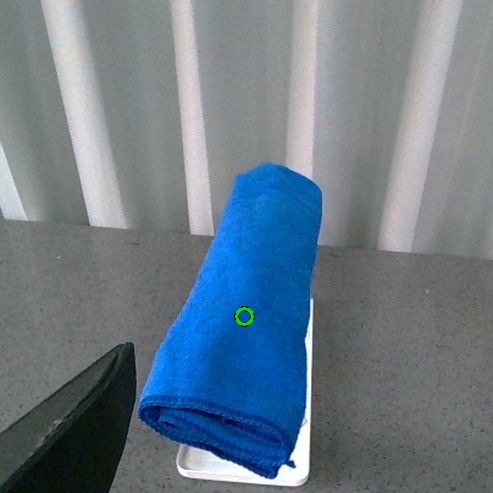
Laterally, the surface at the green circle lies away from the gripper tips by 3.6 cm to the left.
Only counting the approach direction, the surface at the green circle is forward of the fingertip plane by 17.9 cm.
